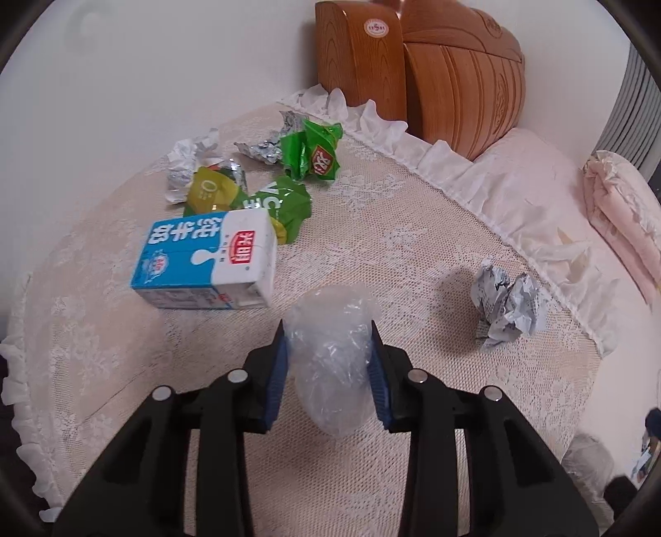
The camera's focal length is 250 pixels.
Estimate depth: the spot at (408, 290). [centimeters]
18.1 cm.

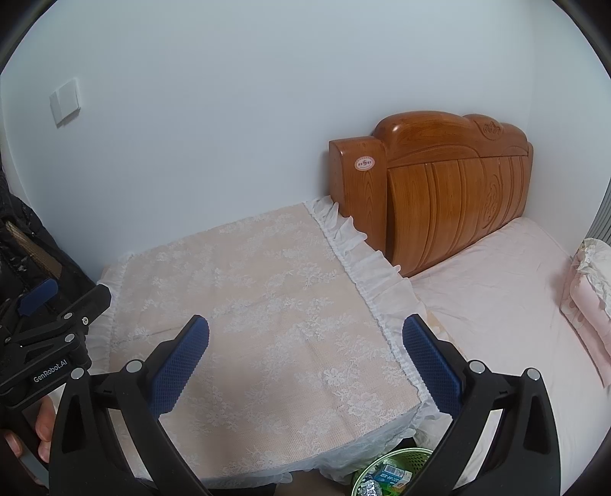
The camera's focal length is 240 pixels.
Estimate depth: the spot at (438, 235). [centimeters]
73.4 cm.

